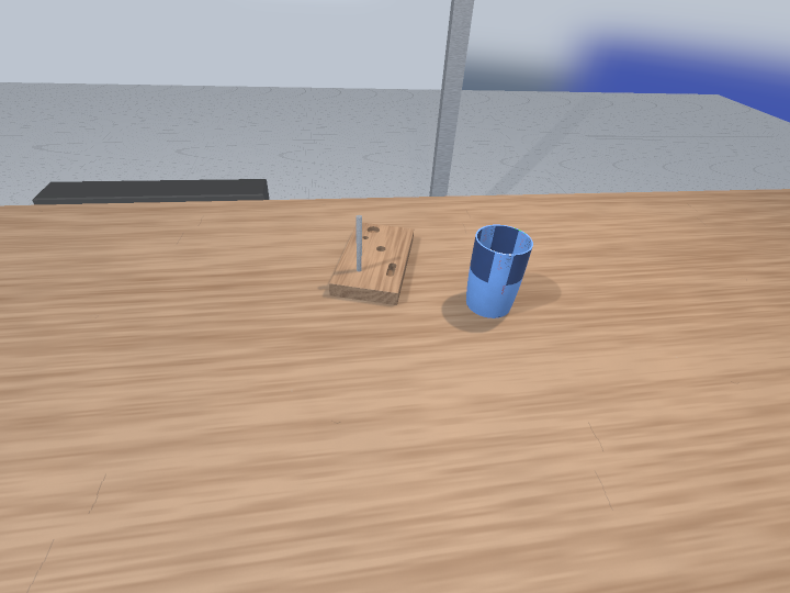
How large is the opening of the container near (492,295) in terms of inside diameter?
4 cm
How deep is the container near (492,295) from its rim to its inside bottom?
6 cm
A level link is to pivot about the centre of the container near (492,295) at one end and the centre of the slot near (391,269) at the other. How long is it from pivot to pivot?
9 cm
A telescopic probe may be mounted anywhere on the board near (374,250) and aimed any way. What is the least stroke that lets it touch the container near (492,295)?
6 cm
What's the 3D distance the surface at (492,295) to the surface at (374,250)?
13 cm
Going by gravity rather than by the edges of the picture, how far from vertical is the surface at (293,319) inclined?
90 deg
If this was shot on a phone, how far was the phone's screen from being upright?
39 deg
